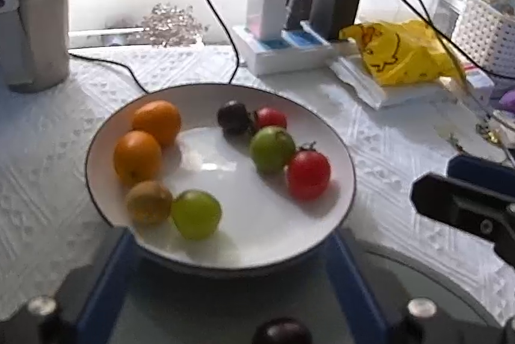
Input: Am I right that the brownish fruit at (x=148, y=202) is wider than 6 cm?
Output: no
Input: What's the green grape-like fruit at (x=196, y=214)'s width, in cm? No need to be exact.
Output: Approximately 3 cm.
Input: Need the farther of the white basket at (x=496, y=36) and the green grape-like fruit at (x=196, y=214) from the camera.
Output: The white basket.
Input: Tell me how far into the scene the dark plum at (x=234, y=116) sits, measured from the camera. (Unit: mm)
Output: 283 mm.
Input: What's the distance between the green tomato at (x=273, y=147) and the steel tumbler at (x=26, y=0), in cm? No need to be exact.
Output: Approximately 23 cm.
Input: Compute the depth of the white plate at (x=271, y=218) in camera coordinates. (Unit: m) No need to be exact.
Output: Maybe 0.23 m.
